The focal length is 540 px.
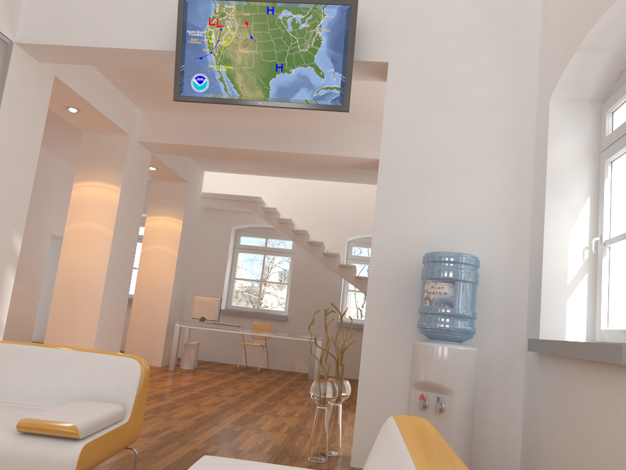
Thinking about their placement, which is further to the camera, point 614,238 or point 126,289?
point 126,289

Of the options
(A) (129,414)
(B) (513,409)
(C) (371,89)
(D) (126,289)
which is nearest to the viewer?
(A) (129,414)

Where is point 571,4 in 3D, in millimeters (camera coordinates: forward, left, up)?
(3420, -1633, 1452)

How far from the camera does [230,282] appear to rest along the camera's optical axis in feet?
35.9

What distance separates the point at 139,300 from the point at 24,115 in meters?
4.46

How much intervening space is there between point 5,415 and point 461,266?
264 cm

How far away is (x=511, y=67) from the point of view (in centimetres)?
410

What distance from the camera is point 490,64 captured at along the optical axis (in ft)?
13.5

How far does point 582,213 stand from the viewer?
140 inches

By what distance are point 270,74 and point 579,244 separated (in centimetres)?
251

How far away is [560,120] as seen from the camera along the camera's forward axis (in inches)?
145

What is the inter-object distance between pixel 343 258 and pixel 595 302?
7070mm

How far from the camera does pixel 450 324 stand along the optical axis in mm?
3405

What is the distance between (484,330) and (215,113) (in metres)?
4.46

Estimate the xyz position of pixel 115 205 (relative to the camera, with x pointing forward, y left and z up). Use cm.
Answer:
(665, 243, 36)

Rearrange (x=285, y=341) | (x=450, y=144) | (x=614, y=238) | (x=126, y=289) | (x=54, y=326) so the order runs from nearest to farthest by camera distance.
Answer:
(x=614, y=238) → (x=450, y=144) → (x=54, y=326) → (x=126, y=289) → (x=285, y=341)

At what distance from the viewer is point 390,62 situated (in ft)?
13.8

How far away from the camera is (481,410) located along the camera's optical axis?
3.71 metres

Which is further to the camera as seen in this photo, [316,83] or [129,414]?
[316,83]

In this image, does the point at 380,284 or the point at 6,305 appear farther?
the point at 6,305

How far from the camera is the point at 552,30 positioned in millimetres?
3798

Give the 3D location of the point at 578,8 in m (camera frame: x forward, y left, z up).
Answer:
(3.29, -1.61, 1.37)

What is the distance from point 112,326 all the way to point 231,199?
3834 millimetres
